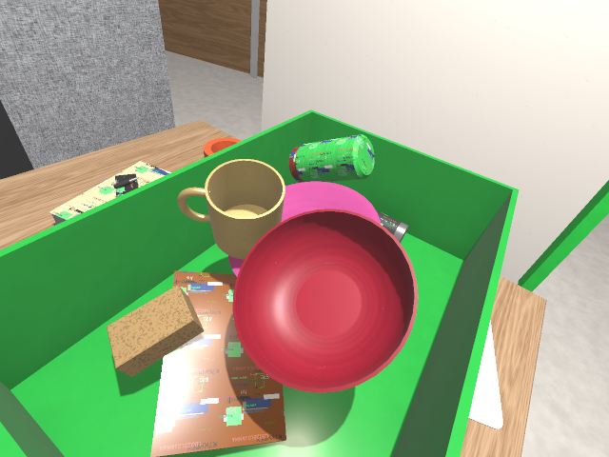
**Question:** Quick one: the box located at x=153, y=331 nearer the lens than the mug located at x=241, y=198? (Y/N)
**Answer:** Y.

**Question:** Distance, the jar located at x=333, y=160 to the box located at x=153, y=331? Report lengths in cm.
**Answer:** Roughly 34.8 cm.

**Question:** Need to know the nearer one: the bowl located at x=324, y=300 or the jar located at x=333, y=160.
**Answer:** The bowl.

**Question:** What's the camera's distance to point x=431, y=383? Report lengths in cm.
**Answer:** Roughly 35.7 cm.

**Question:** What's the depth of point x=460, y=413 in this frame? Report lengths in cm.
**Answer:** Roughly 23.5 cm.

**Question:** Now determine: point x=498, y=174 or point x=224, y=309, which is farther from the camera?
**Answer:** Point x=498, y=174.

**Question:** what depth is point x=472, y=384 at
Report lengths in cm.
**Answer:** Roughly 25.3 cm.

